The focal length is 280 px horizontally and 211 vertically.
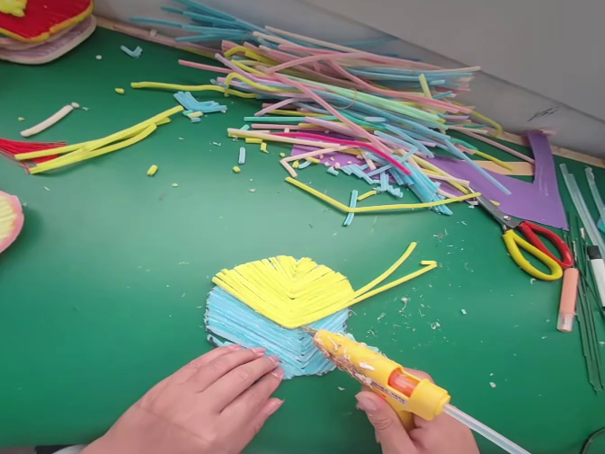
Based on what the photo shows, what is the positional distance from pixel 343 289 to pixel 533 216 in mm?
366

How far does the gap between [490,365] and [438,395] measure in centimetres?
19.8

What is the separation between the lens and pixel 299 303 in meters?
0.266

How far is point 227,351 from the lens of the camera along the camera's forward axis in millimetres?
212

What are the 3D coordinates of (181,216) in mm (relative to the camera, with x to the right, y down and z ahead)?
(-126, -13, 286)

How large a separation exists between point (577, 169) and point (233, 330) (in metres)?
0.693

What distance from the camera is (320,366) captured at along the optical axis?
0.791 ft

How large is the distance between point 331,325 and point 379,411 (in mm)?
98

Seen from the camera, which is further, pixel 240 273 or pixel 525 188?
pixel 525 188

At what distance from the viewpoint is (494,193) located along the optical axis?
1.527ft

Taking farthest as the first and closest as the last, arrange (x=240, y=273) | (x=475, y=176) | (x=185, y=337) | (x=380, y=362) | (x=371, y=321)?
1. (x=475, y=176)
2. (x=371, y=321)
3. (x=240, y=273)
4. (x=185, y=337)
5. (x=380, y=362)

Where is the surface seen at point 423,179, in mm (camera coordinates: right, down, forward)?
(156, -79, 404)

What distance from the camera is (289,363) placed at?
0.235 meters

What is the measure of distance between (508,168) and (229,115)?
17.40 inches

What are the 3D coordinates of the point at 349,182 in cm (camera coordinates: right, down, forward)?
(5.7, -7.2, 38.1)

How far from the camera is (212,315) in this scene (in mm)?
237

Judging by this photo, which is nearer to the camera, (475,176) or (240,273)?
(240,273)

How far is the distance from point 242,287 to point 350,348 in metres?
0.116

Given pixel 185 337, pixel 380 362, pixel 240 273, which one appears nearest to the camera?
pixel 380 362

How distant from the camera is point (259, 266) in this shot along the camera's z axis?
0.891 ft

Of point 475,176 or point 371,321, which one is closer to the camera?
point 371,321

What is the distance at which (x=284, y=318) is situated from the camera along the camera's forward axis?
0.253 metres

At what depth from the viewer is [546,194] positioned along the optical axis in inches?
19.98
